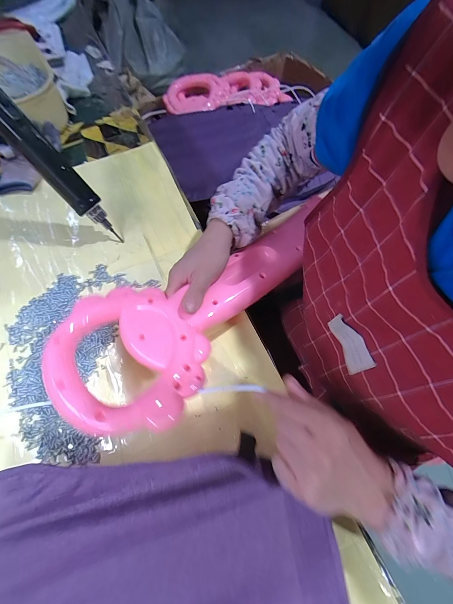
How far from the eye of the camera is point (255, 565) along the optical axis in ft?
0.82

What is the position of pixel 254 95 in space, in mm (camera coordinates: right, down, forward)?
(95, -695, 930)

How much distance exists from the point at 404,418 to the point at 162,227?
0.43 meters

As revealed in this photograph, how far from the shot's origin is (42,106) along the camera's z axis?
0.54 meters

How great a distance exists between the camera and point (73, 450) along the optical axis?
1.124 feet

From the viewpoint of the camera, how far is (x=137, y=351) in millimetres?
309

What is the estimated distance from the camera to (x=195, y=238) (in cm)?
46.8

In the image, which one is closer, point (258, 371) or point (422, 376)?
point (422, 376)

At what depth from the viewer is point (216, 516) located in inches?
10.14

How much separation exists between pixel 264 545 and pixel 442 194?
0.33m

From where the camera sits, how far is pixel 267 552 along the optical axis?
0.25 metres

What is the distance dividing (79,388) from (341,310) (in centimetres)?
28.4

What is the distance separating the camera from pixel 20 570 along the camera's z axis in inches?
10.38

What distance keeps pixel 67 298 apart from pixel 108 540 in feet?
1.04

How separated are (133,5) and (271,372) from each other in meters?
2.31

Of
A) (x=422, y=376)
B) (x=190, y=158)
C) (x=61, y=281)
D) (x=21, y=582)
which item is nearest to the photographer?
(x=422, y=376)

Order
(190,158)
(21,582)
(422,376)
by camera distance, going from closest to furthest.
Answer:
(422,376) → (21,582) → (190,158)

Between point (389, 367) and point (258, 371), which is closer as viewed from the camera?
point (389, 367)

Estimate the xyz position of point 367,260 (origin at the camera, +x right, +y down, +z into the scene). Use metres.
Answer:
(0.135, -0.040, 0.263)

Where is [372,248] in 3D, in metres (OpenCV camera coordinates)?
(0.136, -0.050, 0.257)

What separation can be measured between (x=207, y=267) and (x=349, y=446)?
9.24 inches

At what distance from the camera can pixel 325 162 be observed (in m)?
0.34
